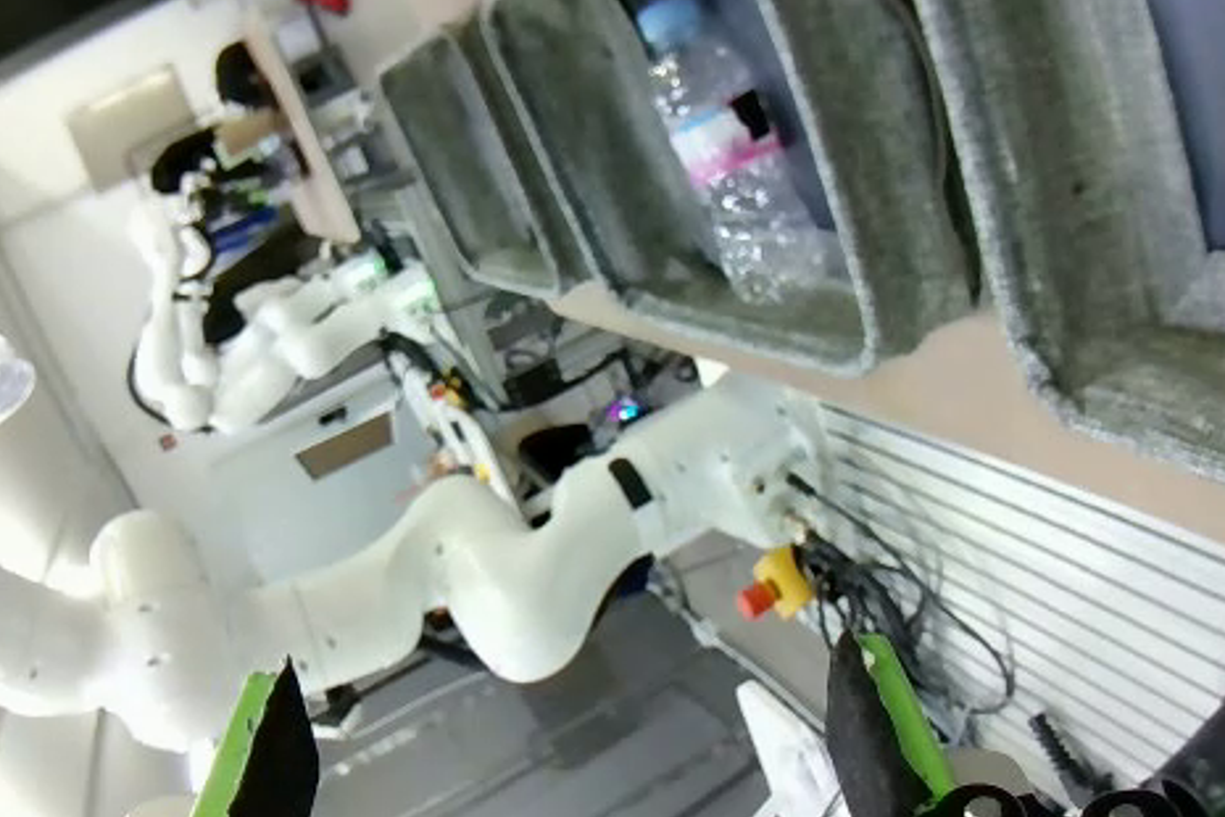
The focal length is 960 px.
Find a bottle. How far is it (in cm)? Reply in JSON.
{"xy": [767, 241], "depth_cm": 48.5}
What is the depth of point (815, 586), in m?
1.038
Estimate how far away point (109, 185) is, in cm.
540.4
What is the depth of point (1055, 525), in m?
0.640
